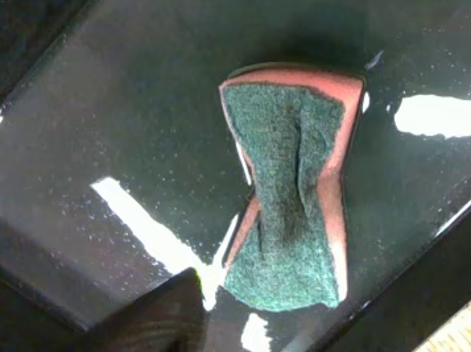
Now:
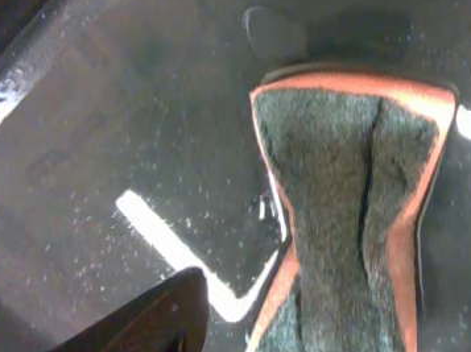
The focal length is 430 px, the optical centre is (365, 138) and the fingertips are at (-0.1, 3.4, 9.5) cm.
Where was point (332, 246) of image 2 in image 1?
[277, 186]
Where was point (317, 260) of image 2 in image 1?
[267, 195]
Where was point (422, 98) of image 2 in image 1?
[336, 86]
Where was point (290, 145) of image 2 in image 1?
[247, 120]
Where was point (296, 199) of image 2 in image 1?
[253, 157]
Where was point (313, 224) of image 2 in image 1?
[264, 171]
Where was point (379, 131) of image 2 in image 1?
[304, 109]
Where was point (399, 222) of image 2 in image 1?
[325, 171]
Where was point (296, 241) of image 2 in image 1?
[256, 186]
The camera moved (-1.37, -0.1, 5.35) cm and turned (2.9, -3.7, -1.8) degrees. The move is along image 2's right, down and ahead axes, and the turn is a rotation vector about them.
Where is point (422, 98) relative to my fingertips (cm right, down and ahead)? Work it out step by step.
Same point in image 1: (336, 86)
Lens distortion: small
With the camera's turn undone = (336, 86) rotated by (-2.9, 3.7, 1.8) degrees = (365, 108)
Shift in x = 365 - 422 = -57 px
Pixels from centre = 365 - 365 = 0 px
Depth = (focal length * move right - pixels from centre * move ahead) / shift = (430 * (-1.37) - 0 * 5.35) / (-57) = (-589.1 - 0) / (-57) = -589.1 / (-57) = 10.3 cm
Right of the camera = (x - centre x) * depth / focal length = (422 - 365) * 10.3 / 430 = 1.4 cm
Down from the camera = (y - centre y) * depth / focal length = (98 - 138) * 10.3 / 430 = -1.0 cm
Offset = (right, down, depth) - fingertips = (1.4, -1.0, 10.3) - (-0.1, 3.4, 9.5) = (1.5, -4.4, 0.8) cm
Between the fingers? no
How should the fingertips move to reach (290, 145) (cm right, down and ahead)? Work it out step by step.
Same point in image 1: (247, 120)
Lens distortion: small, but the parallax is too slight for a reliable depth
Estimated depth ≈ 11.1 cm
Right of the camera = (x - centre x) * depth / focal length = (290 - 365) * 11.1 / 430 = -1.9 cm
Down from the camera = (y - centre y) * depth / focal length = (145 - 138) * 11.1 / 430 = 0.2 cm
Offset = (right, down, depth) - fingertips = (-1.9, 0.2, 11.1) - (-0.1, 3.4, 9.5) = (-1.8, -3.2, 1.6) cm
Between the fingers? no
